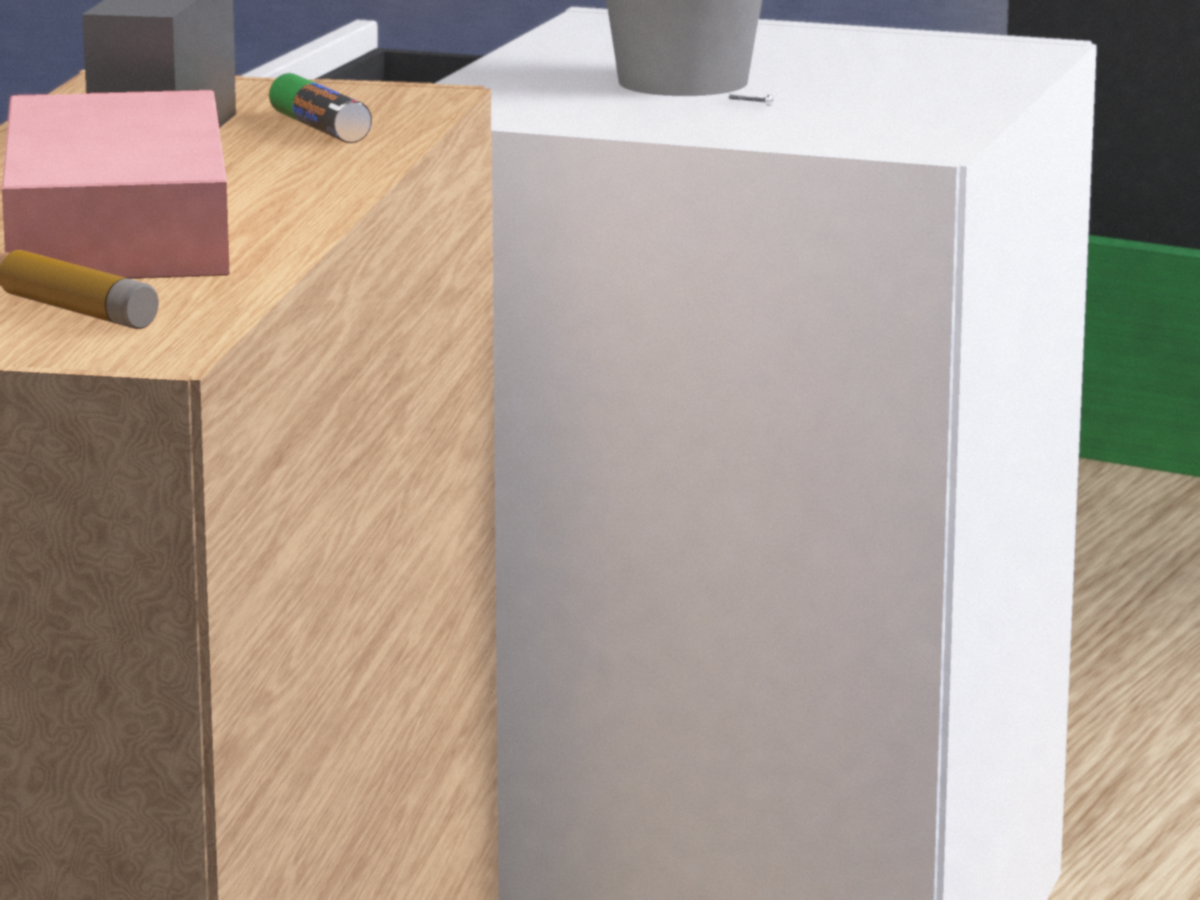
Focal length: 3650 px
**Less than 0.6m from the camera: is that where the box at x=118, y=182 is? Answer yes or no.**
no

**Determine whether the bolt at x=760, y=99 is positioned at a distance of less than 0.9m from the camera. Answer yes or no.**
no

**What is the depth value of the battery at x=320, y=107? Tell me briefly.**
The battery at x=320, y=107 sits about 1.54m away.

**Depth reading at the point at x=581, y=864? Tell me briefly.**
That's 1.80m.

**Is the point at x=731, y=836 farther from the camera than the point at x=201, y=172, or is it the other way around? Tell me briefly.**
the point at x=731, y=836

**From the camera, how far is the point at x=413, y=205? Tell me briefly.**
Estimated at 1.50m.

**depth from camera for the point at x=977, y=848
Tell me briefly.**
Close to 1.81m.

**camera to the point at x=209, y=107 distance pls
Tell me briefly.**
The depth is 1.43m.

